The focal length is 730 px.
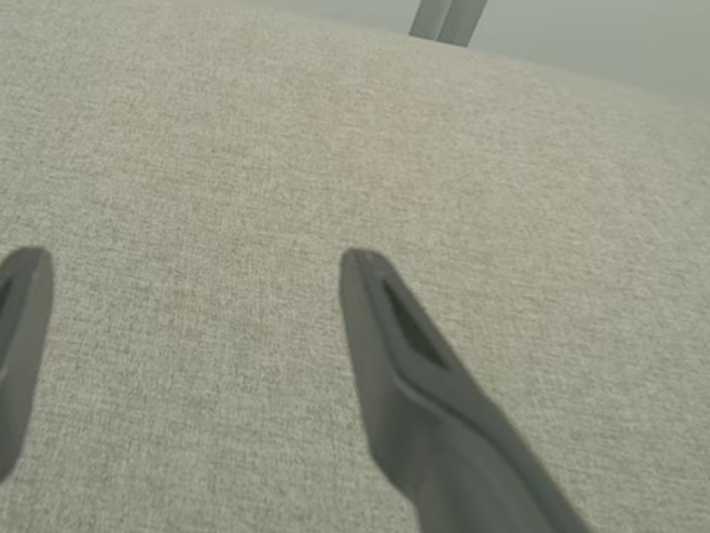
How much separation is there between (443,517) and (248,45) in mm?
340

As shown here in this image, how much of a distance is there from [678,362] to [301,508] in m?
0.149

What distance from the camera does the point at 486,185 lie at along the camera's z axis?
0.324 metres

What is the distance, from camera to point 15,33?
1.049 feet

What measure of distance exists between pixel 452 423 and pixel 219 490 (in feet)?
0.394

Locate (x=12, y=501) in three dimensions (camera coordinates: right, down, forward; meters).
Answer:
(-0.081, 0.058, 0.163)

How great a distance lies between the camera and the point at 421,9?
775 mm

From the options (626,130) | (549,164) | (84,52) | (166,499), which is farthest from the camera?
(626,130)

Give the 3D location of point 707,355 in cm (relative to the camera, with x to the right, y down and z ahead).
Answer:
(11.8, 3.0, 28.2)

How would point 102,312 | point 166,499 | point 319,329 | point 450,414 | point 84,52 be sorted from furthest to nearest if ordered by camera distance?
point 84,52
point 319,329
point 102,312
point 166,499
point 450,414

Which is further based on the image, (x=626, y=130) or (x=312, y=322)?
(x=626, y=130)

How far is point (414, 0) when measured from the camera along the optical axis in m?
0.766

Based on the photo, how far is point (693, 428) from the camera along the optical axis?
25.3cm

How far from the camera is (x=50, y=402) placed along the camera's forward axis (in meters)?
0.183

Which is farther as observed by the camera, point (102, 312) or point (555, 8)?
point (555, 8)

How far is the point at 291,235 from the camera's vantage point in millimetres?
262

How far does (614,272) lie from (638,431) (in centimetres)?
7.6

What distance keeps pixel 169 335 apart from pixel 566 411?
0.123 metres

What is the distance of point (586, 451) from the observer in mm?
232

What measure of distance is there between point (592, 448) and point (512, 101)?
22.8cm

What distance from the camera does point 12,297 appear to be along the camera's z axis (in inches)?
3.35

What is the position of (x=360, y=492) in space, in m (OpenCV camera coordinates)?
(0.001, 0.059, 0.198)

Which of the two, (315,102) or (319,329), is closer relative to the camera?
(319,329)
